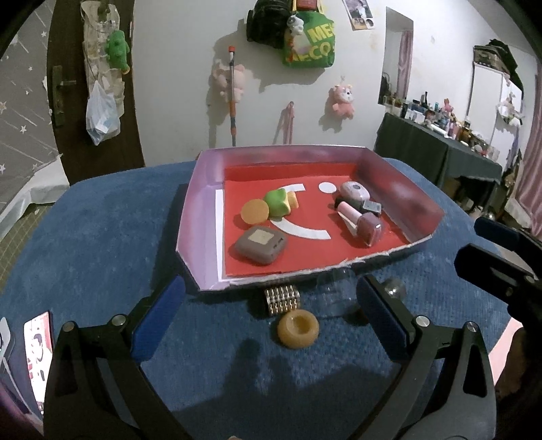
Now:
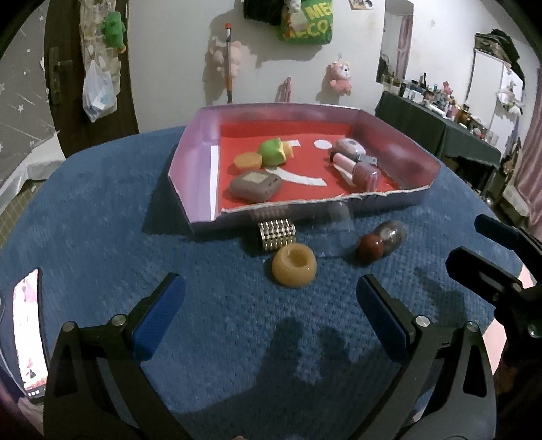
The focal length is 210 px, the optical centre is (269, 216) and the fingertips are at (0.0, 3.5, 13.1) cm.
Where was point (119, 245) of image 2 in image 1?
[129, 300]
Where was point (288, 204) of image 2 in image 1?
[293, 275]
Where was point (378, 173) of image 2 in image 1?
[382, 224]
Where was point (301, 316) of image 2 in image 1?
[304, 374]
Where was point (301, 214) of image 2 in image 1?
[306, 278]
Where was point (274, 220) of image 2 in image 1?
[279, 287]
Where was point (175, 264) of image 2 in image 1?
[186, 325]
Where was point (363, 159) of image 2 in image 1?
[368, 207]
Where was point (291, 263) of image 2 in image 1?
[295, 329]
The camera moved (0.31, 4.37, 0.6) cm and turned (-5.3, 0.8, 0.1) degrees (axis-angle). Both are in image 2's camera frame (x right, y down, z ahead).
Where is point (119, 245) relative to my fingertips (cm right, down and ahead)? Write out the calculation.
Same point in image 1: (129, 300)
Lens distortion: too large to triangulate
Depth by eye ≈ 17.6 cm
Right of the camera ≈ -15.5 cm
Down from the camera ≈ 3.0 cm
Offset = (right, down, depth) − fingertips = (-15.5, 3.0, 17.6) − (0.0, 3.5, 13.1) = (-15.5, -0.5, 4.5) cm
Between the fingers? no
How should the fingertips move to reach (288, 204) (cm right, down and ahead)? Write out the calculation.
Same point in image 1: (293, 275)
Lens distortion: small
Without the rotation = (293, 275) rotated by (5.3, -0.8, -0.1) degrees = (290, 254)
Parallax in y = 254 − 204 = 50 px
Pixels from centre = 254 − 216 = 38 px
Depth = (focal length × move down − pixels from centre × move ahead) ÷ parallax = (210 × 4.37 − 38 × 0.6) ÷ 50 = (917.7 − 22.8) ÷ 50 = 894.9 ÷ 50 = 17.9 cm
Right of the camera = (x − centre x) × depth ÷ focal length = (288 − 269) × 17.9 ÷ 210 = 1.6 cm
Down from the camera = (y − centre y) × depth ÷ focal length = (204 − 216) × 17.9 ÷ 210 = -1.0 cm
Offset = (right, down, depth) − fingertips = (1.6, -1.0, 17.9) − (0.0, 3.5, 13.1) = (1.6, -4.5, 4.8) cm
Between the fingers? no
